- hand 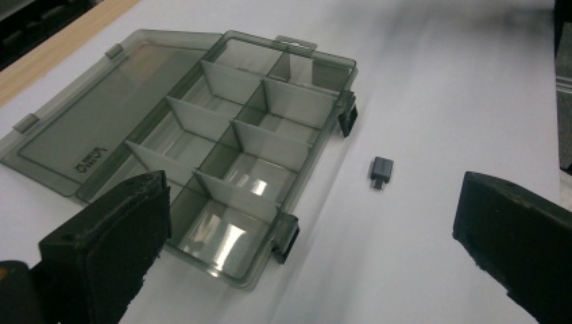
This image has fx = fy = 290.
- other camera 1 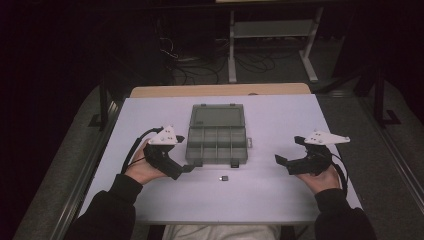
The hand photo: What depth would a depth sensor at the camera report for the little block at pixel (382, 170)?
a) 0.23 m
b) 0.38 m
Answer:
a)
